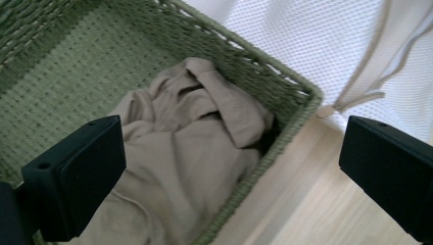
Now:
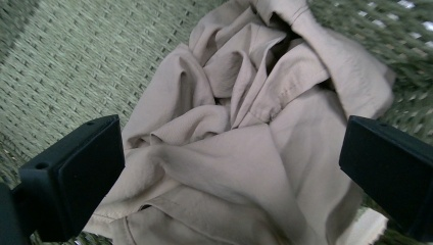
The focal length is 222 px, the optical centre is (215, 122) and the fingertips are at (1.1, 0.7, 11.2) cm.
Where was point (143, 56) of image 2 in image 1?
[118, 94]
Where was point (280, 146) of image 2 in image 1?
[179, 146]
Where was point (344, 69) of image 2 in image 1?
[228, 106]
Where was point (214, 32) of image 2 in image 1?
[165, 80]
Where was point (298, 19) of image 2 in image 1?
[201, 74]
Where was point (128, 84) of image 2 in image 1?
[102, 112]
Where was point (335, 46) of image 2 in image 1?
[224, 91]
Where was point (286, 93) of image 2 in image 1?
[191, 117]
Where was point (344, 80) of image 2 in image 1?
[227, 112]
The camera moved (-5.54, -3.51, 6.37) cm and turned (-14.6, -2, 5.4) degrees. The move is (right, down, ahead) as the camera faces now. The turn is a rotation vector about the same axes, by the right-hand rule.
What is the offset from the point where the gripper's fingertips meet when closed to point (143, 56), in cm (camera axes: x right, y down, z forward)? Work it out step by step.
In image 1: (118, 94)
Lens distortion: small
Corrected for the turn = (118, 94) rotated by (14.6, 2, -5.4) degrees = (116, 44)
Disparity in x = 116 - 143 = -27 px
Pixels from centre = 116 - 215 = -99 px
Depth = (focal length * move right - pixels from centre * move ahead) / disparity = (222 * (-5.54) - (-99) * 6.37) / (-27) = (-1229.88 - (-630.63)) / (-27) = -599.25 / (-27) = 22.2 cm
Right of the camera = (x - centre x) * depth / focal length = (143 - 215) * 22.2 / 222 = -7.2 cm
Down from the camera = (y - centre y) * depth / focal length = (56 - 122) * 22.2 / 222 = -6.6 cm
From the fingertips = (right, down, depth) - fingertips = (-7.2, -6.6, 22.2) - (1.1, 0.7, 11.2) = (-8.3, -7.3, 11.0) cm
Between the fingers? no
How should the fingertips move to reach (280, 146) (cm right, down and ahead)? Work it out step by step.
In image 1: (179, 146)
Lens distortion: small
Corrected for the turn = (179, 146) rotated by (14.6, 2, -5.4) degrees = (187, 92)
Disparity in x = 187 - 280 = -93 px
Pixels from centre = 187 - 215 = -28 px
Depth = (focal length * move right - pixels from centre * move ahead) / disparity = (222 * (-5.54) - (-28) * 6.37) / (-93) = (-1229.88 - (-178.36)) / (-93) = -1051.52 / (-93) = 11.3 cm
Right of the camera = (x - centre x) * depth / focal length = (280 - 215) * 11.3 / 222 = 3.3 cm
Down from the camera = (y - centre y) * depth / focal length = (146 - 122) * 11.3 / 222 = 1.2 cm
From the fingertips = (right, down, depth) - fingertips = (3.3, 1.2, 11.3) - (1.1, 0.7, 11.2) = (2.2, 0.5, 0.1) cm
Between the fingers? maybe
